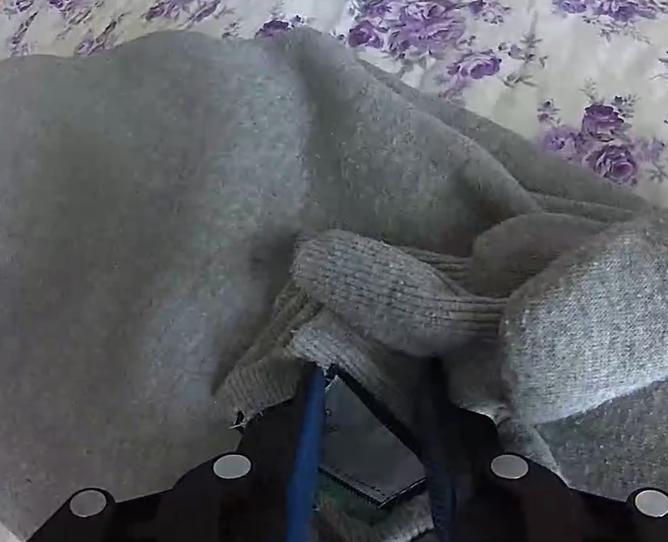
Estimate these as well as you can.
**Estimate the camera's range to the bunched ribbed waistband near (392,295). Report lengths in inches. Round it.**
About 4 in.

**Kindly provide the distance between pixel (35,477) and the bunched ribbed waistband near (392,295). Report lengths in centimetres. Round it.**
About 15 cm.

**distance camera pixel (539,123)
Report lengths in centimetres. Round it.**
About 17 cm.

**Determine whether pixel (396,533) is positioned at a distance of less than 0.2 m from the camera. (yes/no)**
Yes.

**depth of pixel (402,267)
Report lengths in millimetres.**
About 108 mm.

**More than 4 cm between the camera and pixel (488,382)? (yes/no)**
Yes.

